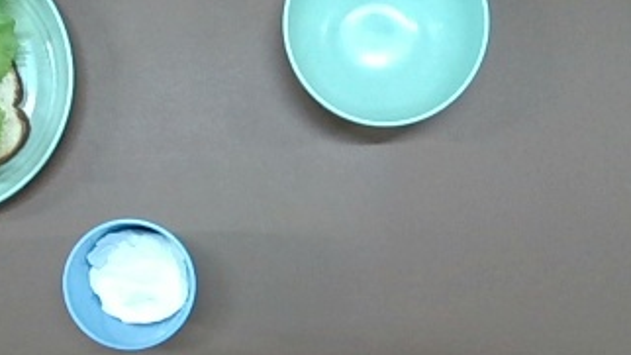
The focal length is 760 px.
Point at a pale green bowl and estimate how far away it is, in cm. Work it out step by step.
Location: (388, 10)
Opposite edges: (283, 22), (488, 22)
Apparent size = 488 − 283 = 205 px
Physical size ≈ 13.6 cm
Depth = focal length × physical size ÷ apparent size = 760 × 13.6 ÷ 205 = 50.4 cm
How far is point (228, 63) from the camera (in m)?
0.55
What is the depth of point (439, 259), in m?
0.56
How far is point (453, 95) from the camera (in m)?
0.50
